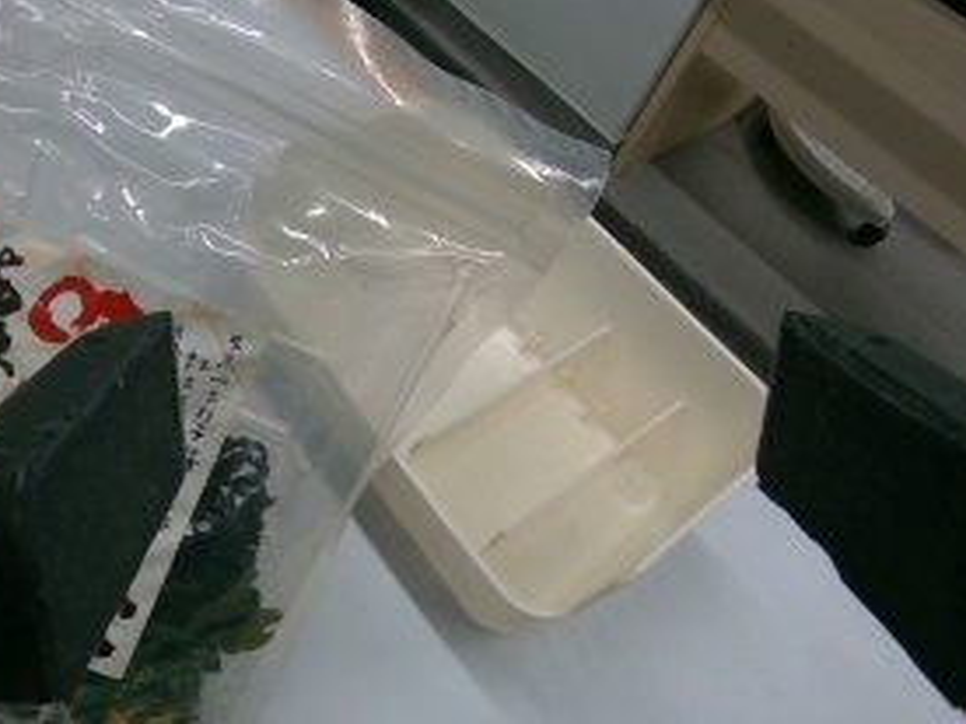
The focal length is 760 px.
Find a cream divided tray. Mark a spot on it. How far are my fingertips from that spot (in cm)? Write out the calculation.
Where the fingertips would meet: pixel (467, 347), depth ≈ 11.2 cm
Cream divided tray: pixel (575, 452), depth ≈ 38.7 cm
Ahead = object depth - fingertip depth = 38.7 - 11.2 = 27.5 cm
Right of the fingertips ≈ 7.7 cm
Down from the fingertips ≈ 7.0 cm
Total distance = sqrt(ahead^2 + right^2 + down^2) = sqrt(27.5^2 + 7.7^2 + 7.0^2) = 29.4 cm
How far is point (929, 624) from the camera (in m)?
0.072
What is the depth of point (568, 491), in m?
0.366
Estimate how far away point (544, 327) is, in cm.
40.4
